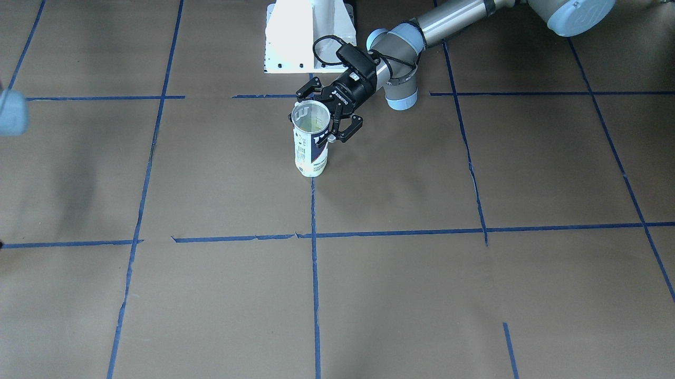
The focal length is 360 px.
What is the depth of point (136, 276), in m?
0.780
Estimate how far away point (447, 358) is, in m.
0.739
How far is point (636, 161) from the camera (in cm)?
96.0
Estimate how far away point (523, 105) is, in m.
1.015
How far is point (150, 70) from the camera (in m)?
1.006
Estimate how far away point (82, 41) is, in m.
1.035
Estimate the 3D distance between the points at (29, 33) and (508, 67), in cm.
137.1
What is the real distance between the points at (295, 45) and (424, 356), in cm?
86.3
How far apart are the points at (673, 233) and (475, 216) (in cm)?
48.3
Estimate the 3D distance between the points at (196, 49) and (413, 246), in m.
0.809
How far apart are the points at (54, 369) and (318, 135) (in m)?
0.682
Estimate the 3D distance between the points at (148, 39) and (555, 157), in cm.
117.4
